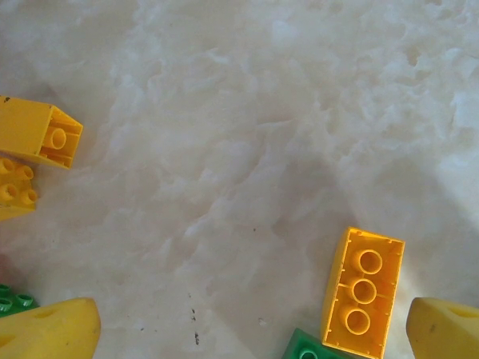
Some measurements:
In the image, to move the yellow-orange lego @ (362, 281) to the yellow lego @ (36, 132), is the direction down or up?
Up.
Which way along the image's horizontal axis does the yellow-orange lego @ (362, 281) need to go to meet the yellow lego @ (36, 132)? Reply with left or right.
Left.
